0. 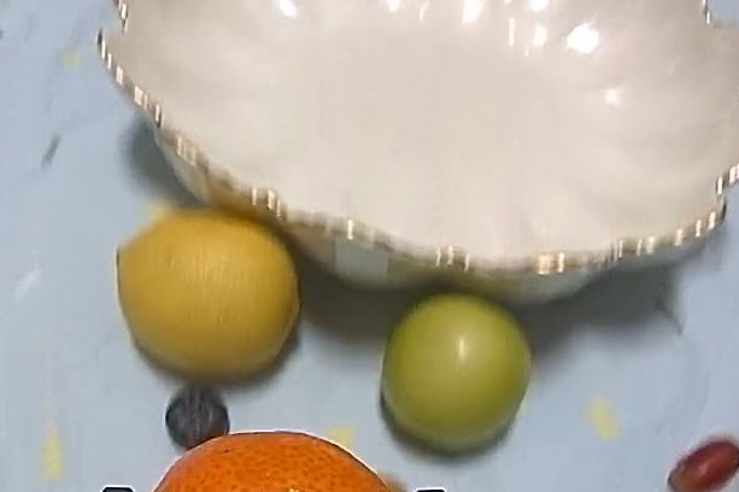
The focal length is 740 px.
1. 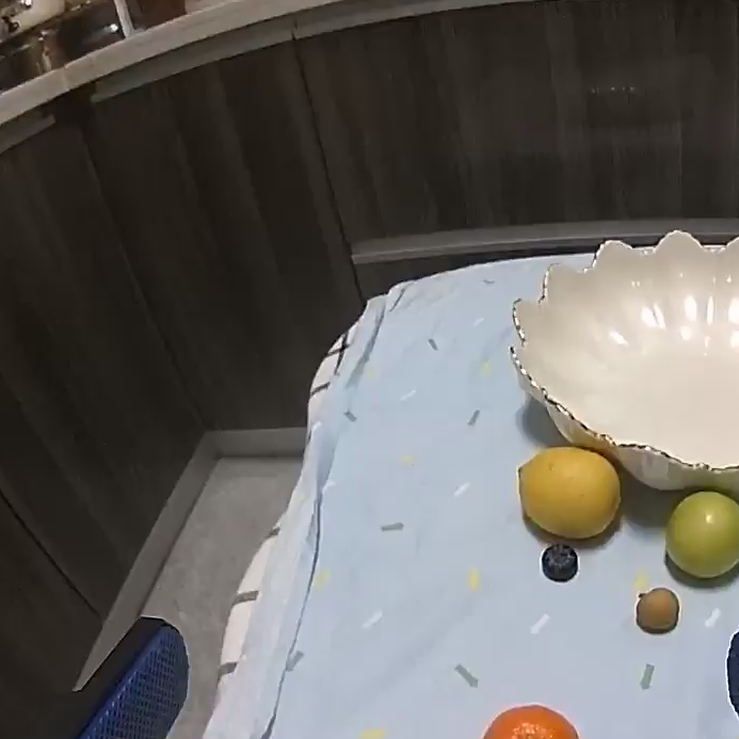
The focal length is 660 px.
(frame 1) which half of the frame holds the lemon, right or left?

right

